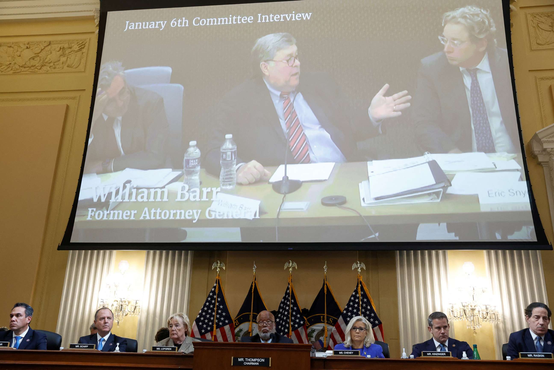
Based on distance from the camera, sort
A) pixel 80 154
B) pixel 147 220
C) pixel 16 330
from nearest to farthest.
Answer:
pixel 16 330 < pixel 147 220 < pixel 80 154

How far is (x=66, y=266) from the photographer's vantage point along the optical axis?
6789 millimetres

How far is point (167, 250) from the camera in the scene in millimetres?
6297

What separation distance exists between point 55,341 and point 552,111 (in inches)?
254

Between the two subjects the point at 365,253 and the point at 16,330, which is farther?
the point at 365,253

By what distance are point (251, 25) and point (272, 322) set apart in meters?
3.96

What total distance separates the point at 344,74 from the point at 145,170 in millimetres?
2805

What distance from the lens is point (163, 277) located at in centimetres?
654

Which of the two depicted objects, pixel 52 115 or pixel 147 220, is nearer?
pixel 147 220

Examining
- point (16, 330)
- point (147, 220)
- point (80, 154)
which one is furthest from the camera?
point (80, 154)

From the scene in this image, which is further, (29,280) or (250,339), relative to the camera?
(29,280)

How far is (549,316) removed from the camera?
15.6ft

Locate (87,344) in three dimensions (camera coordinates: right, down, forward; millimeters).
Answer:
(-1509, 1266, 4094)

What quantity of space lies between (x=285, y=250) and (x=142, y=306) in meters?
1.98

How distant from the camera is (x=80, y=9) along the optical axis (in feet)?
26.4

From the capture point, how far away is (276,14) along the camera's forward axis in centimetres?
702

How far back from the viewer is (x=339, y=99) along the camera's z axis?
6469 millimetres

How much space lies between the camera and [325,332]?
5.82 m

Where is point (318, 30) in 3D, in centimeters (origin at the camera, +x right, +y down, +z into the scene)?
(56, -205, 681)

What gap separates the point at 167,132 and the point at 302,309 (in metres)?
2.81

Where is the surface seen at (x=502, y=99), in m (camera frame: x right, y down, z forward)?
(2.73, -1.03, 6.22)

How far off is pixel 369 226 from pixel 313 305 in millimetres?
1174

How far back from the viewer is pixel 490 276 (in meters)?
6.11
